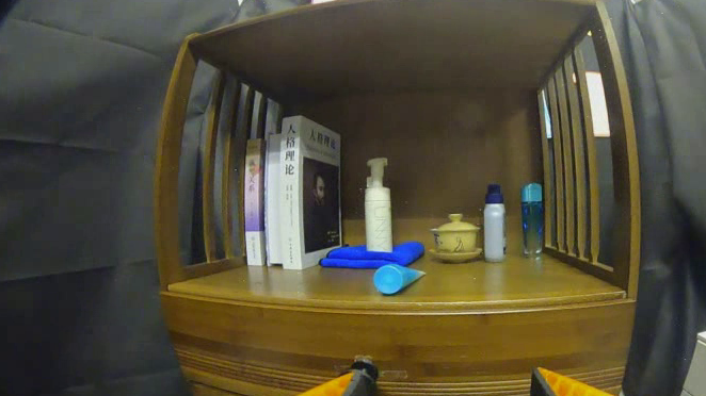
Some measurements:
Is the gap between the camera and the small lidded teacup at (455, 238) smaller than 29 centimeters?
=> no
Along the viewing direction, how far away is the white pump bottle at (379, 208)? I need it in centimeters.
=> Approximately 57.1 centimeters.
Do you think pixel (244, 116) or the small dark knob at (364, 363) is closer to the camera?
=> I'd say the small dark knob at (364, 363).
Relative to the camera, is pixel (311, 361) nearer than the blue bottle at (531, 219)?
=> yes
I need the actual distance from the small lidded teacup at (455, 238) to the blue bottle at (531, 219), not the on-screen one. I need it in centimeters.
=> About 13.6 centimeters, straight-line.
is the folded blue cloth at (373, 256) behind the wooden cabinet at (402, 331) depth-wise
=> yes
